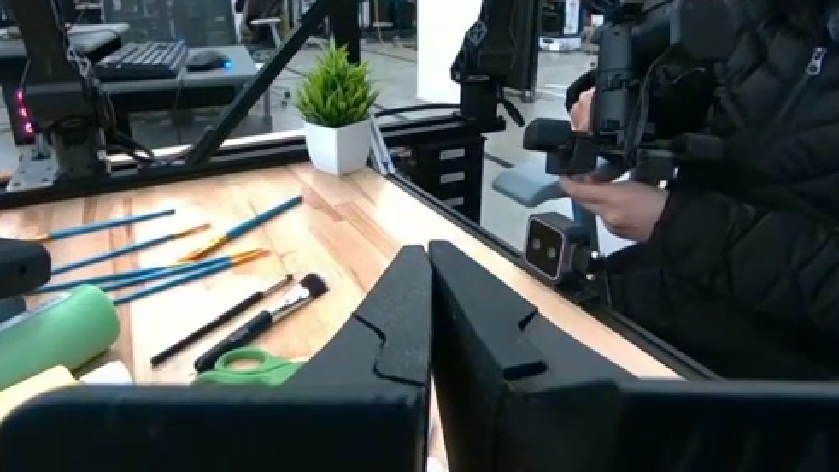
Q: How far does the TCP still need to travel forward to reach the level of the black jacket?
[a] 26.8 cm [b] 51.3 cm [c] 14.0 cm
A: [a] 26.8 cm
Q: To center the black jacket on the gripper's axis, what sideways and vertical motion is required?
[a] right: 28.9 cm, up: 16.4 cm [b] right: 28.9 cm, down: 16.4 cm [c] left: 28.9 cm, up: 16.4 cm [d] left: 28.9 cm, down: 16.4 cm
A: [b] right: 28.9 cm, down: 16.4 cm
